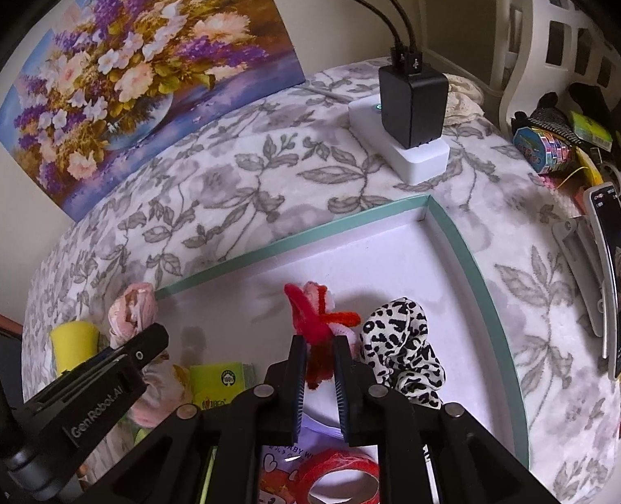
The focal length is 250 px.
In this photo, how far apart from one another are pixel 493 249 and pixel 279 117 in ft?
0.970

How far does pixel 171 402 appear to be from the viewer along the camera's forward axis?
0.125 m

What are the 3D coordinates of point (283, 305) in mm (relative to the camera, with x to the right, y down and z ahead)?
(-20, 40, 185)

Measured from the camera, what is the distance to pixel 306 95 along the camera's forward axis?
319 millimetres

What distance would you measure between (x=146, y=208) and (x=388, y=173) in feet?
1.010

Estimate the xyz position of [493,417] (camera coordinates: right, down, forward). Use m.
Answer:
(0.125, 0.108, 0.108)

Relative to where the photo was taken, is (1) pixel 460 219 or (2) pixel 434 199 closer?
(2) pixel 434 199

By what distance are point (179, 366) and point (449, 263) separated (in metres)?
0.223

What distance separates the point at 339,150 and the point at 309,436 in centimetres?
25.4

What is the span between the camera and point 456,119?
8.36 inches

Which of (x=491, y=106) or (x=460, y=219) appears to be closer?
(x=460, y=219)

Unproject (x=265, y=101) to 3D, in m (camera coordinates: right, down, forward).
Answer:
(-0.071, -0.240, 0.342)

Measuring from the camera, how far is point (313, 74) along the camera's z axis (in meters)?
0.352

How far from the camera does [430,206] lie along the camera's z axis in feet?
0.549

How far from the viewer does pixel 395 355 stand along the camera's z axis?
0.124 meters

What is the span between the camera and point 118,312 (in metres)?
0.133

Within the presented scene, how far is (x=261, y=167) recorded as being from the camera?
0.264 meters

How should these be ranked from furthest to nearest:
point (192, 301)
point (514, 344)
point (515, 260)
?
point (192, 301) > point (515, 260) > point (514, 344)

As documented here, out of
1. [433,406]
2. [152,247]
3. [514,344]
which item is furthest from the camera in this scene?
[152,247]

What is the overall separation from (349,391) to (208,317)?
0.519 ft

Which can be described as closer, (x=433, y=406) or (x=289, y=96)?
(x=433, y=406)

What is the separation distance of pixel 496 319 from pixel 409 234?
0.093 metres

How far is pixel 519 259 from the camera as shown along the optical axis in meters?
0.152
